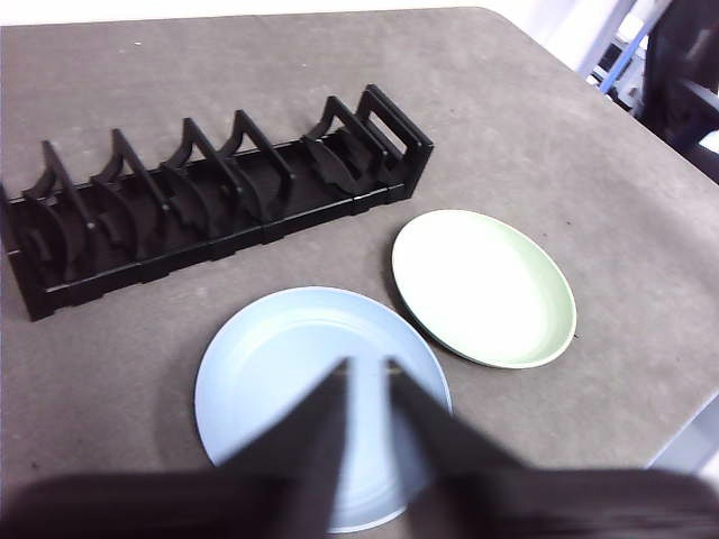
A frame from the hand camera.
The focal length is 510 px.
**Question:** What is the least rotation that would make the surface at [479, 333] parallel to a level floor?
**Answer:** about 1 deg

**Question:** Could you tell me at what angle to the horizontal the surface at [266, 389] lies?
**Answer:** about 3 deg

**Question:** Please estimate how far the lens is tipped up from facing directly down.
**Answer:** about 42 deg

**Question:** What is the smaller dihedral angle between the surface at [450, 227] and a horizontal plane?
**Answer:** about 39 deg

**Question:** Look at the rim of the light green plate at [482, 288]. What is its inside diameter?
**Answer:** about 179 millimetres

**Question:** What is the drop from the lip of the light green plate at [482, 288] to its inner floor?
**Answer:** about 19 millimetres

